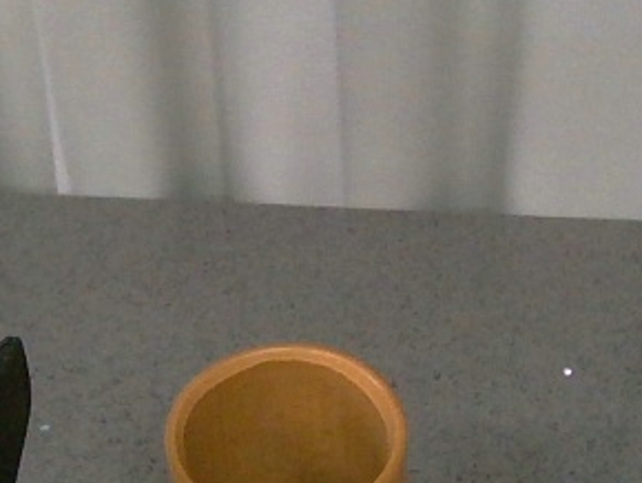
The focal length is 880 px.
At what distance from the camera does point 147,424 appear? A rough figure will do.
47 centimeters
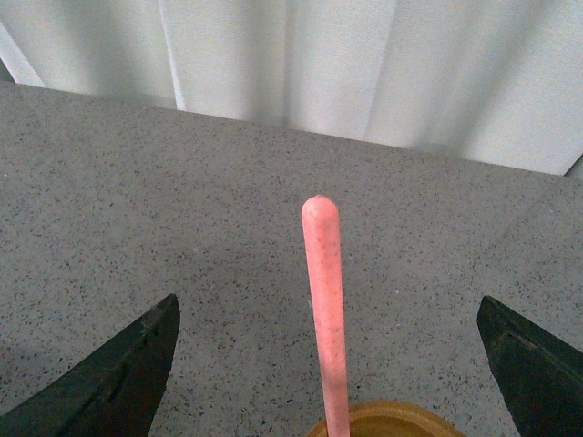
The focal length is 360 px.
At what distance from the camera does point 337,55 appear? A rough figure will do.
33 centimeters
